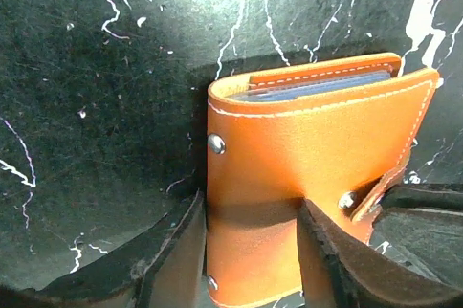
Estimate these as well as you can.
gripper has to go right for the orange cover at pixel [317, 147]? (yes/no) -> Yes.
